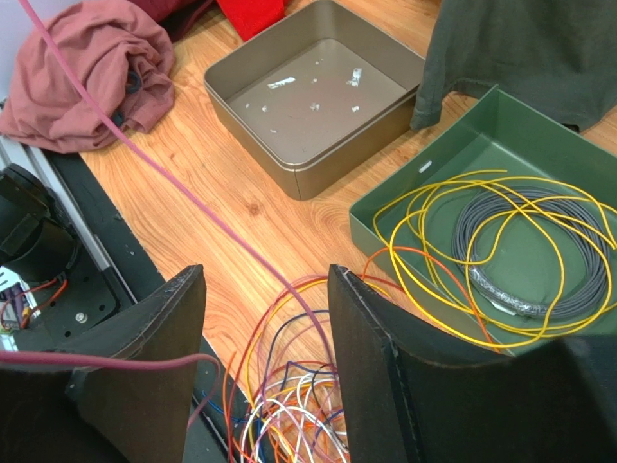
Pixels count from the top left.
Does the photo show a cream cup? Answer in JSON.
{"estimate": false}
Is the gap between the camera and the spot at pixel [120, 105] smaller than 300 mm? Answer in JSON.
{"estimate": false}
What is the distance between the camera and the green tray at pixel [459, 130]? Use millimeters. Answer in JSON.
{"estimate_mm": 391}
